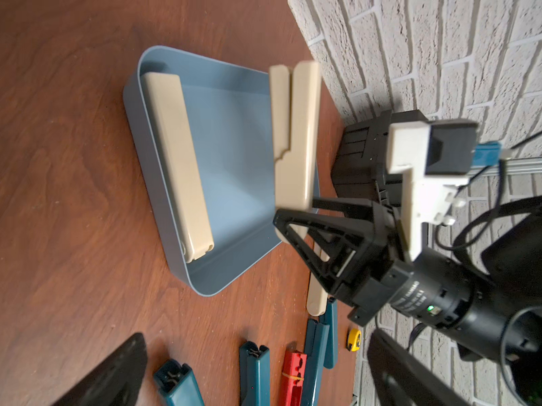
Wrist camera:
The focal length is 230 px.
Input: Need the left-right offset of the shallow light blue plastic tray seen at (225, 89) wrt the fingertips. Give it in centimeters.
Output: 4.1 left
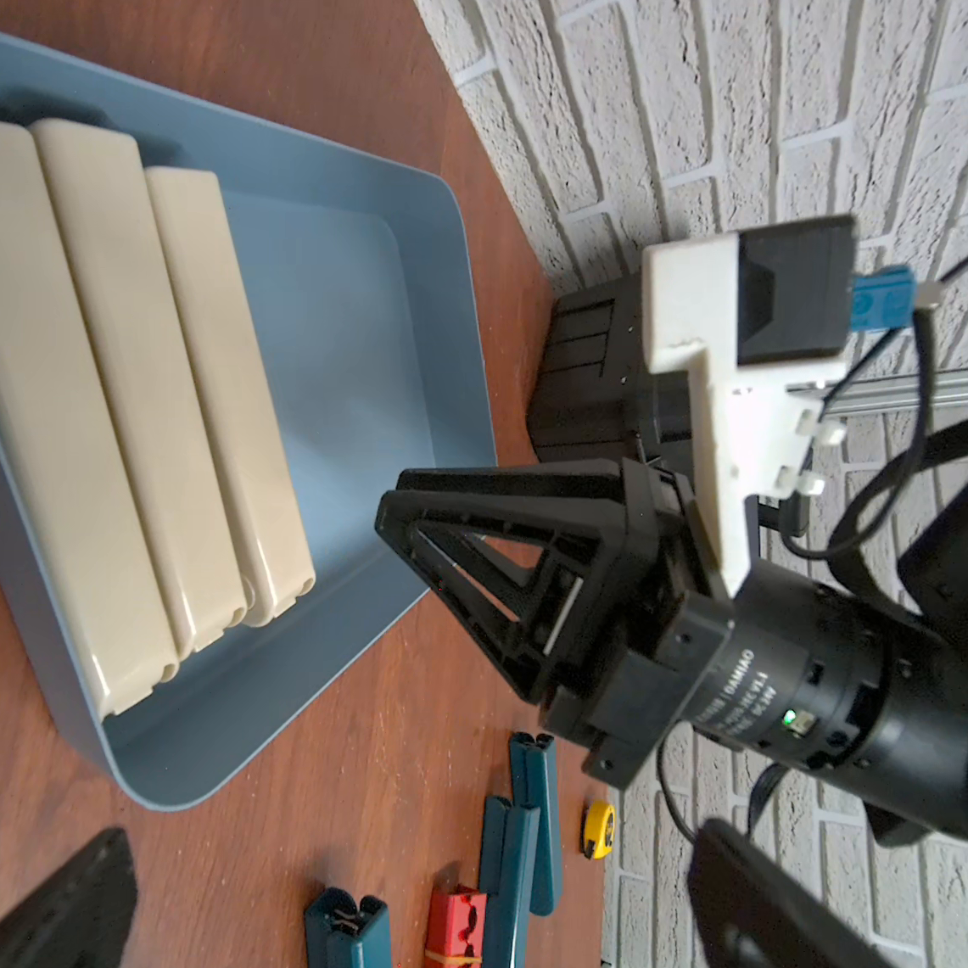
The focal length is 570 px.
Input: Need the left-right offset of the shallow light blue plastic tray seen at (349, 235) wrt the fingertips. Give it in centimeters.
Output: 3.8 left
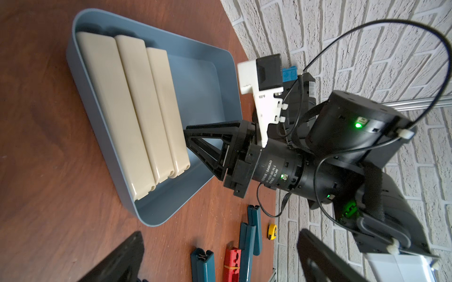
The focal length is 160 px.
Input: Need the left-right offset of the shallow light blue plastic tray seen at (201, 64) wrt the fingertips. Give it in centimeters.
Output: 4.1 left
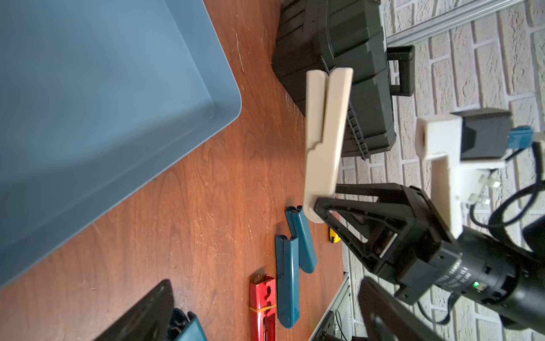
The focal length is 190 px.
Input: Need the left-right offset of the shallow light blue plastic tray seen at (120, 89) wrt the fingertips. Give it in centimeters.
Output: 13.0 left
